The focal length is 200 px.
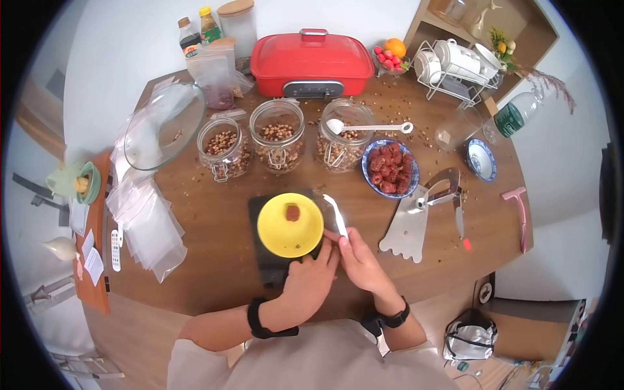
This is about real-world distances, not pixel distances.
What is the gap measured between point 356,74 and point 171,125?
0.541 metres

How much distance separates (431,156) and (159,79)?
1033mm

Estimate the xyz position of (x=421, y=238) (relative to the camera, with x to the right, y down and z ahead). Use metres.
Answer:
(0.268, 0.107, 0.426)

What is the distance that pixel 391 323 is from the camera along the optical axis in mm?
312

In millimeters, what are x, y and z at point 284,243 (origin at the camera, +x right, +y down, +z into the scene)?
(-53, 98, 390)

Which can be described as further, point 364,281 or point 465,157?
point 465,157

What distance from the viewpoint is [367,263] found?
0.318 m

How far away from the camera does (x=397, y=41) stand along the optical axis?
0.453 metres

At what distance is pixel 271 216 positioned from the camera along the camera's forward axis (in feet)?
1.284

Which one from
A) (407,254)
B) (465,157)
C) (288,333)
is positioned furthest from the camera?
(465,157)

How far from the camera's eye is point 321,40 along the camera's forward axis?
0.397 m

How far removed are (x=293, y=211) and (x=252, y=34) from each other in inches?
20.18

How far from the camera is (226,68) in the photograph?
1.205 ft

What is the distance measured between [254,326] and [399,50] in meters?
0.790

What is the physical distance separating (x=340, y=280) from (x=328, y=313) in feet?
0.292

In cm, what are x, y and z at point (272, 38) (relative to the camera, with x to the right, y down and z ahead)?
(-10.2, -41.4, 40.3)

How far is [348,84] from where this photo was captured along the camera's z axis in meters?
0.451

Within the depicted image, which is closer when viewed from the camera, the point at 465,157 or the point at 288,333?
the point at 288,333

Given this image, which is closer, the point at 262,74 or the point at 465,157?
the point at 262,74

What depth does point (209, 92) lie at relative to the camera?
1.449ft

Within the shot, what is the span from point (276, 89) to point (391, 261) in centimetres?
50.0

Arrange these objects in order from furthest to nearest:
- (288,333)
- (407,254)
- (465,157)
(465,157), (407,254), (288,333)

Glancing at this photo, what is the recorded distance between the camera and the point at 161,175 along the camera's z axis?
0.431 meters
